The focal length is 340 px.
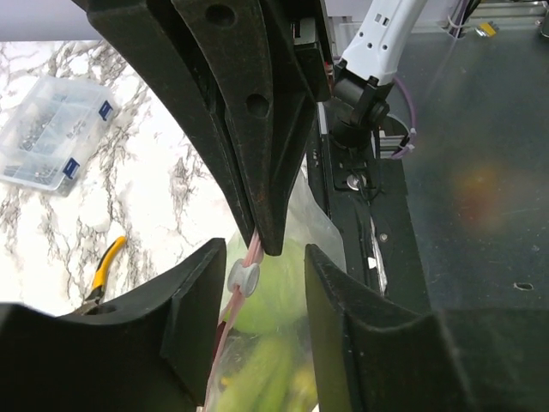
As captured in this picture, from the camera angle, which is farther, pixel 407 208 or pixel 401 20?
pixel 407 208

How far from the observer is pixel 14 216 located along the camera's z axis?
0.51 metres

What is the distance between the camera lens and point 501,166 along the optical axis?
54.3cm

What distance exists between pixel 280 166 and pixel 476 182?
489 millimetres

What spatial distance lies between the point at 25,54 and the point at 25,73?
55mm

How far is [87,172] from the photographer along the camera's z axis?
546 millimetres

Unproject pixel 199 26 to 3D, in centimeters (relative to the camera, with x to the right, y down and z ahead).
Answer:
(-2.1, -5.1, 9.2)

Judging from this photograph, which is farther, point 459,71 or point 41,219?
point 459,71

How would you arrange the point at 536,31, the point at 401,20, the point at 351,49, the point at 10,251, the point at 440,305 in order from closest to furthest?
the point at 401,20 < the point at 351,49 < the point at 440,305 < the point at 10,251 < the point at 536,31

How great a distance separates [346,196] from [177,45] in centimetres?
44.5

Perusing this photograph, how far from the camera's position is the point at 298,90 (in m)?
0.15

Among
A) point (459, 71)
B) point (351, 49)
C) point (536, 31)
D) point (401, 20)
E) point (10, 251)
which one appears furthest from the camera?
point (536, 31)

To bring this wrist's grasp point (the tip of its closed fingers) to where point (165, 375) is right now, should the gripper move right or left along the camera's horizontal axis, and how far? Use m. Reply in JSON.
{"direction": "left", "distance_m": 0.017}

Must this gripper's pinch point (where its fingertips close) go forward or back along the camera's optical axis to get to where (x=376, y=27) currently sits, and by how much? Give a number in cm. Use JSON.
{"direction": "forward", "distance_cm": 24.2}

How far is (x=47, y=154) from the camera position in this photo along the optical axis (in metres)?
0.51

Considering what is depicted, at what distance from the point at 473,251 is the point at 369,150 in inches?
8.50

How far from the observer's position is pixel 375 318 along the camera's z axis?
7.0 centimetres

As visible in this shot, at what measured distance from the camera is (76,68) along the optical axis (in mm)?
649

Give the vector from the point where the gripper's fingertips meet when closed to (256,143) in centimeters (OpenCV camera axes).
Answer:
(-0.1, -4.4, -2.1)

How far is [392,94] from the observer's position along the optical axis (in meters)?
0.61

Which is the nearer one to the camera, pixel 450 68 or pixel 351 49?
pixel 351 49

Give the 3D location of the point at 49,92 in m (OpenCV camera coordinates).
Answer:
(-0.391, -0.203, 0.571)

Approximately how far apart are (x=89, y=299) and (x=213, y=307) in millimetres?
410

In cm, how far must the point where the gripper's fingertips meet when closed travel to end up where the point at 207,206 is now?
38.2

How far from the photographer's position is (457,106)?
0.60 meters

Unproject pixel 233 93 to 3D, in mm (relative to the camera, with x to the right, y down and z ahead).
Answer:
(-14, -39, 113)

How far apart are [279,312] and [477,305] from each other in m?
0.33
